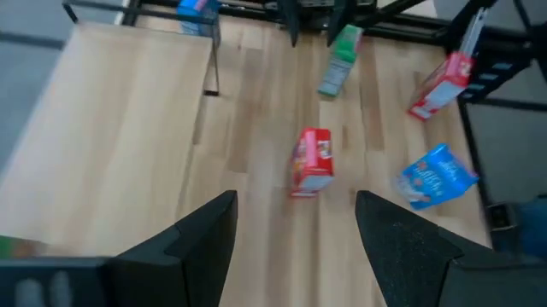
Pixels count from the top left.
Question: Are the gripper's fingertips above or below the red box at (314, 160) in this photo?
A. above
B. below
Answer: B

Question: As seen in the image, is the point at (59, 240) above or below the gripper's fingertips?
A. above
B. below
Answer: B

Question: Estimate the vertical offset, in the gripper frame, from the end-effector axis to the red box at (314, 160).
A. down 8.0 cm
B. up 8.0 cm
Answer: A

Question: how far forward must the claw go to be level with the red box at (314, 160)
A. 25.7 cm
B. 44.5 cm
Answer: A

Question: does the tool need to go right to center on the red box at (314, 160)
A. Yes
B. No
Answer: A

